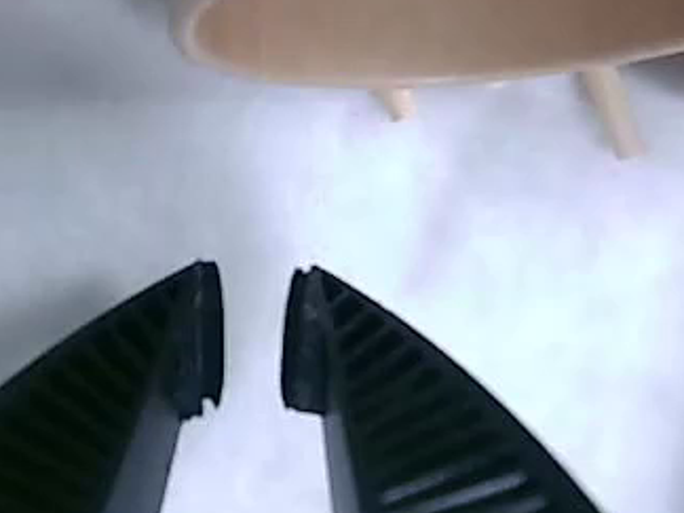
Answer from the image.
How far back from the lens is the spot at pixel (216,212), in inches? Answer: 5.3
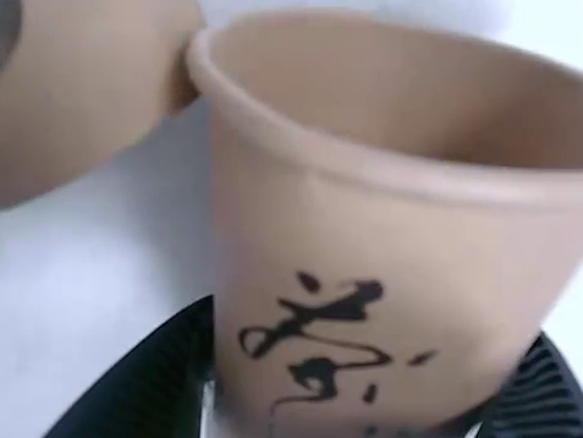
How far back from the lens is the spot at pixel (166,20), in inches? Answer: 3.2
